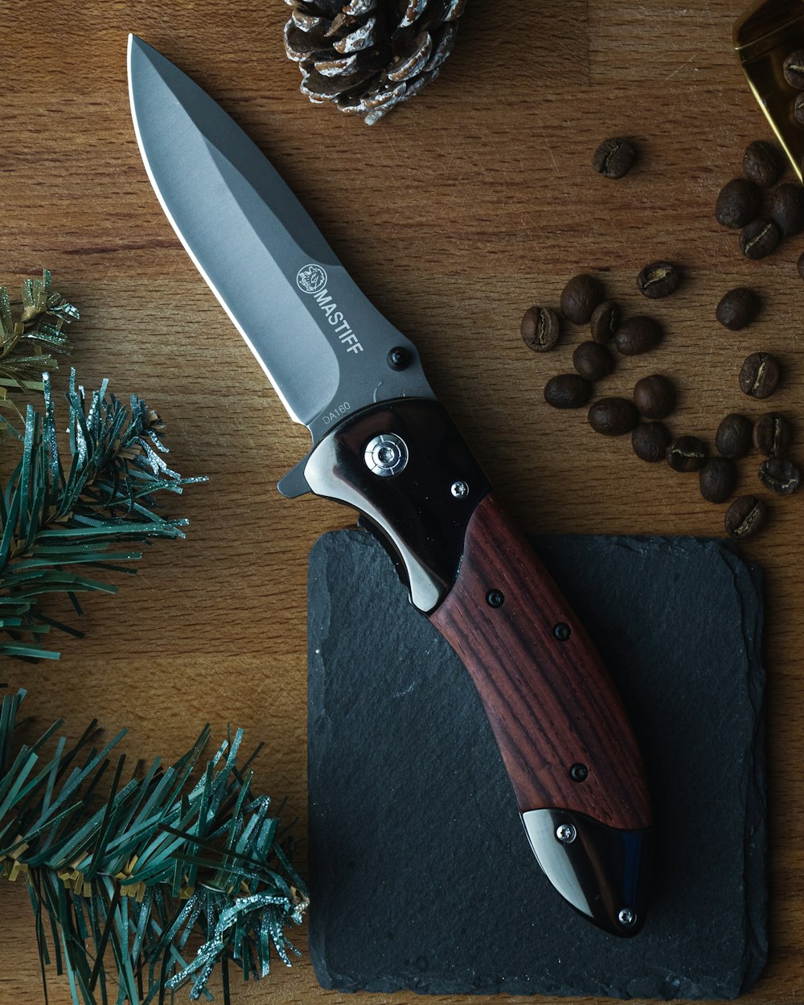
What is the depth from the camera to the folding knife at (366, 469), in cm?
39.2
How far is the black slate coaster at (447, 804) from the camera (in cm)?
40.5
